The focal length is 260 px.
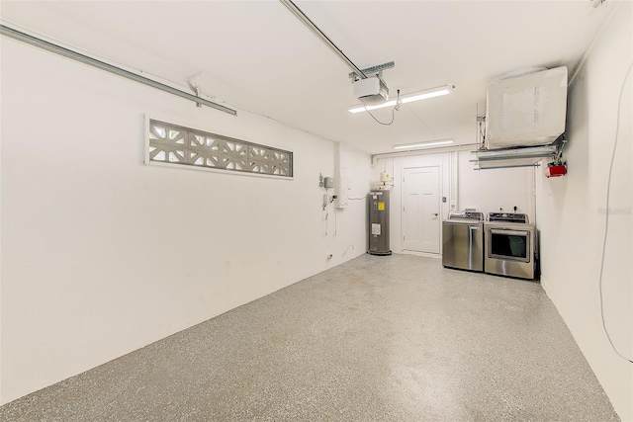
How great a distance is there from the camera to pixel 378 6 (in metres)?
1.58

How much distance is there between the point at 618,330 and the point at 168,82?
393 cm

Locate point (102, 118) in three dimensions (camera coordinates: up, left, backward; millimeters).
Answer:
(758, 1745, -2115)

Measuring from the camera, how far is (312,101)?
3.07 m

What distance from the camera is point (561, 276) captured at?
282cm

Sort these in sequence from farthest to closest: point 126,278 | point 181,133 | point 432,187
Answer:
1. point 432,187
2. point 181,133
3. point 126,278

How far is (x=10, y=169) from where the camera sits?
1719 mm

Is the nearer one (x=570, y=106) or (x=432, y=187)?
(x=570, y=106)

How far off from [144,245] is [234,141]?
1.54 m

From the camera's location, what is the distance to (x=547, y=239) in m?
3.58

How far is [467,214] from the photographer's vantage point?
16.5 feet

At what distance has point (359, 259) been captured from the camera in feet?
19.0

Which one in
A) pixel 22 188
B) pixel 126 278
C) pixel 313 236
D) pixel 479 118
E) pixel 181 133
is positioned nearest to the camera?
pixel 22 188

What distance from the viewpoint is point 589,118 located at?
1.97 meters

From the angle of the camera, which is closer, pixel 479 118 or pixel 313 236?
pixel 479 118

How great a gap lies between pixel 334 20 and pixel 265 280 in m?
3.06

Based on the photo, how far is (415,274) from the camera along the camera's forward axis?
4.61 metres

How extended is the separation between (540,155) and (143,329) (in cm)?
419

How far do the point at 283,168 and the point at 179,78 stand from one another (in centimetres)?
177

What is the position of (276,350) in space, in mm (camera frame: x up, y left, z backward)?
(-1228, 353, -2285)

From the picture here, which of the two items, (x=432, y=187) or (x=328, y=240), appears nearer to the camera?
(x=328, y=240)

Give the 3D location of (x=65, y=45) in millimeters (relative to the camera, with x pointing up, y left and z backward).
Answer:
(1249, 1896, -1963)

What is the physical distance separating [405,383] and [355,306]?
137 centimetres
